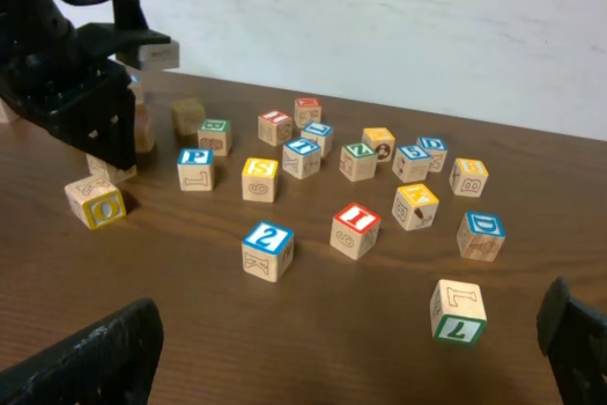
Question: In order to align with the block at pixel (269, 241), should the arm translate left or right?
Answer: left

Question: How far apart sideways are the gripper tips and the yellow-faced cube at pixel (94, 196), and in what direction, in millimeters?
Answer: left 201

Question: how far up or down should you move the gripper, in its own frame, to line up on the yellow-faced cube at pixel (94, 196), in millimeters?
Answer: down 52

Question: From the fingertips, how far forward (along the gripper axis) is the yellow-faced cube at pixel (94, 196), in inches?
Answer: 7.7

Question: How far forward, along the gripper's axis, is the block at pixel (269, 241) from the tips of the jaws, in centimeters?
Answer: 16.8

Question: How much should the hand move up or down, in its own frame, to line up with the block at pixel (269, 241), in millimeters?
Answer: down 76

